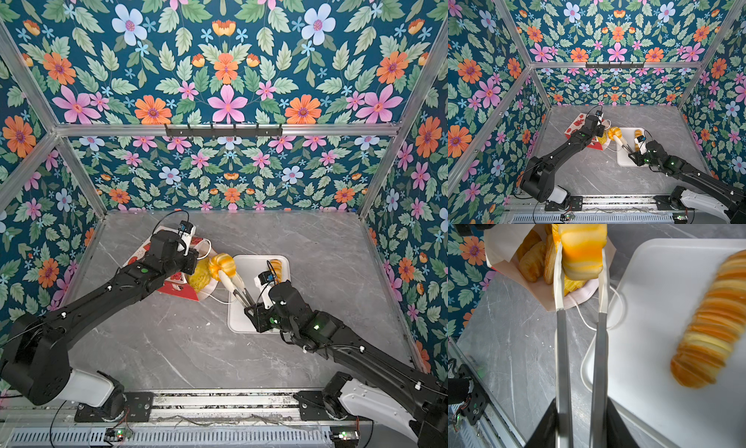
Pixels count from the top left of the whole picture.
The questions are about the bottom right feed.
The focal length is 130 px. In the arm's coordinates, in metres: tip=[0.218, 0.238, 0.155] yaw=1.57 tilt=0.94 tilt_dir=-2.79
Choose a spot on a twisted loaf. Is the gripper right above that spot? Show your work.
Twisted loaf: pixel (710, 325)
Spot straight below the gripper: (579, 404)
Error right in the image ≈ 0.138 m
Error up in the image ≈ 0.080 m
Image right, in the arm's axes = (cos(yaw), sin(yaw)) = (cos(1.57), sin(1.57)) = (0.001, 1.000)
Image up, in the arm's axes = (-sin(yaw), cos(yaw)) = (-1.000, 0.001)
Move = error right × image right + error up × image up = 0.138 × (0.001, 1.000) + 0.080 × (-1.000, 0.001) = (-0.080, 0.138) m
New position = tip + move = (0.218, 0.238) + (-0.080, 0.138) = (0.138, 0.376) m
Length of the move = √((-0.080)² + 0.138²) = 0.160 m
Lined up (within 0.02 m)? 0.160 ≥ 0.02, so no
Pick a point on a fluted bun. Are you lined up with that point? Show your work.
Fluted bun: pixel (582, 252)
Spot straight below the gripper: (579, 404)
Error right in the image ≈ 0.014 m
Error up in the image ≈ 0.118 m
Image right, in the arm's axes = (cos(yaw), sin(yaw)) = (cos(1.57), sin(1.57)) = (0.001, 1.000)
Image up, in the arm's axes = (-sin(yaw), cos(yaw)) = (-1.000, 0.001)
Move = error right × image right + error up × image up = 0.014 × (0.001, 1.000) + 0.118 × (-1.000, 0.001) = (-0.118, 0.014) m
New position = tip + move = (0.218, 0.238) + (-0.118, 0.014) = (0.100, 0.252) m
Length of the move = √((-0.118)² + 0.014²) = 0.119 m
Lined up (within 0.02 m)? 0.119 ≥ 0.02, so no
